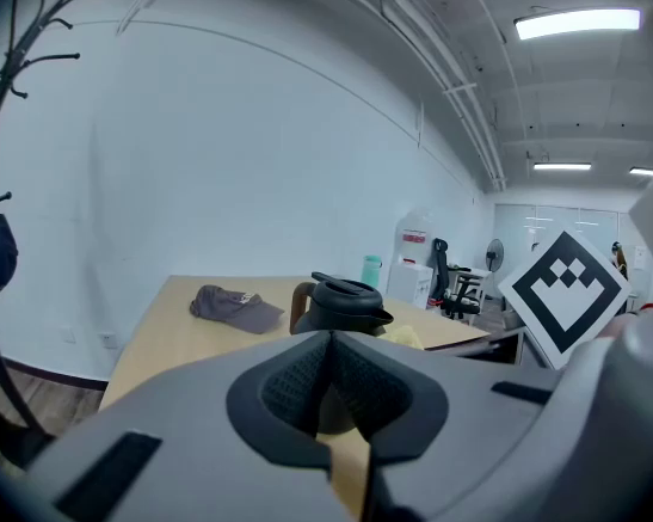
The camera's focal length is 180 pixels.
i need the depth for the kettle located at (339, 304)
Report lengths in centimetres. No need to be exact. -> 21 cm
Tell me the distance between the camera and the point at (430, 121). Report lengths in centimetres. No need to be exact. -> 171 cm
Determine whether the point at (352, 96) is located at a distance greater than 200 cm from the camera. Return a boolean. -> false
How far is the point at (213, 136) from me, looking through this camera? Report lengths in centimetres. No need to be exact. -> 72 cm
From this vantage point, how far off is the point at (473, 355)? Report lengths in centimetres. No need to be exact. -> 11 cm
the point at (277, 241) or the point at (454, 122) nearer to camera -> the point at (277, 241)
